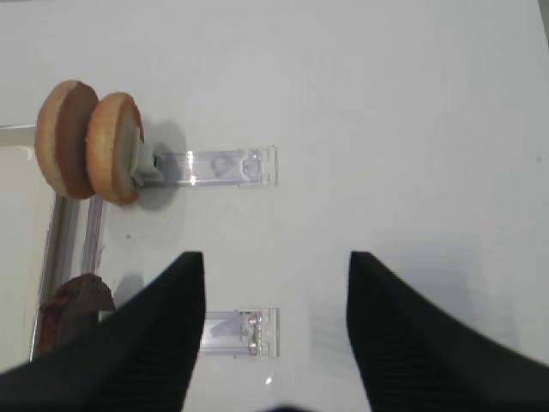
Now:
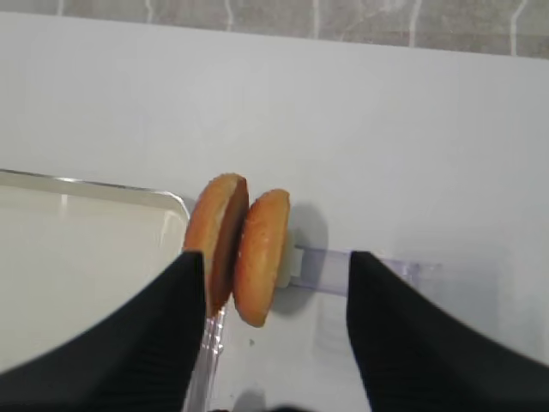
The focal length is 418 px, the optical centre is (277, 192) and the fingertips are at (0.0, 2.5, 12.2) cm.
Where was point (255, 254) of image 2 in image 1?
[95, 134]
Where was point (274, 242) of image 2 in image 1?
[108, 121]
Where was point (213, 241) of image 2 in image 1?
[53, 121]
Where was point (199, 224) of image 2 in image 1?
[42, 112]
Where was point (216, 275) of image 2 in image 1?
[64, 153]
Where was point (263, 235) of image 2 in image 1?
[100, 117]
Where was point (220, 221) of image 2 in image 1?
[58, 106]
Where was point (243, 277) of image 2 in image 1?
[88, 153]
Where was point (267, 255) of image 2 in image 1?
[104, 133]
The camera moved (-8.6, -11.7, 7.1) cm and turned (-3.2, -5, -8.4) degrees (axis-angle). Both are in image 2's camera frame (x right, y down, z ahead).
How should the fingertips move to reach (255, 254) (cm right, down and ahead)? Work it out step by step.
Match in image 1: (95, 134)
Lens distortion: small
Corrected for the turn = (95, 134) rotated by (3.2, 5, 8.4) degrees = (147, 89)
Shift in y = 89 - 254 = -165 px
Pixels from centre = 89 - 192 = -103 px
Depth = (focal length * move down - pixels from centre * move ahead) / shift = (418 * (-11.7) - (-103) * 7.1) / (-165) = (-4890.6 - (-731.3)) / (-165) = -4159.3 / (-165) = 25.2 cm
Right of the camera = (x - centre x) * depth / focal length = (255 - 277) * 25.2 / 418 = -1.3 cm
Down from the camera = (y - centre y) * depth / focal length = (254 - 192) * 25.2 / 418 = 3.7 cm
Offset = (right, down, depth) - fingertips = (-1.3, 3.7, 25.2) - (0.0, 2.5, 12.2) = (-1.3, 1.2, 13.0) cm
Would closing now pinch that exact spot? no
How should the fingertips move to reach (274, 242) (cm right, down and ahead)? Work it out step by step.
Match in image 1: (108, 121)
Lens distortion: small
Corrected for the turn = (108, 121) rotated by (3.2, 5, 8.4) degrees = (161, 78)
Shift in y = 78 - 242 = -164 px
Pixels from centre = 78 - 192 = -114 px
Depth = (focal length * move down - pixels from centre * move ahead) / shift = (418 * (-11.7) - (-114) * 7.1) / (-164) = (-4890.6 - (-809.4)) / (-164) = -4081.2 / (-164) = 24.9 cm
Right of the camera = (x - centre x) * depth / focal length = (274 - 277) * 24.9 / 418 = -0.2 cm
Down from the camera = (y - centre y) * depth / focal length = (242 - 192) * 24.9 / 418 = 3.0 cm
Offset = (right, down, depth) - fingertips = (-0.2, 3.0, 24.9) - (0.0, 2.5, 12.2) = (-0.2, 0.5, 12.7) cm
Would closing now pinch that exact spot? no
